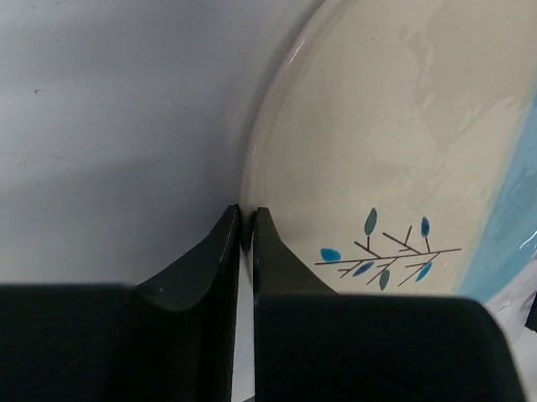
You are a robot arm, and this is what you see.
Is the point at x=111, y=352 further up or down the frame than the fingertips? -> down
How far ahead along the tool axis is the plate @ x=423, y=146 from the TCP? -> about 4.2 cm
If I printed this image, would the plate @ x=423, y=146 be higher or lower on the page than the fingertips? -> higher
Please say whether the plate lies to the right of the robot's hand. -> yes
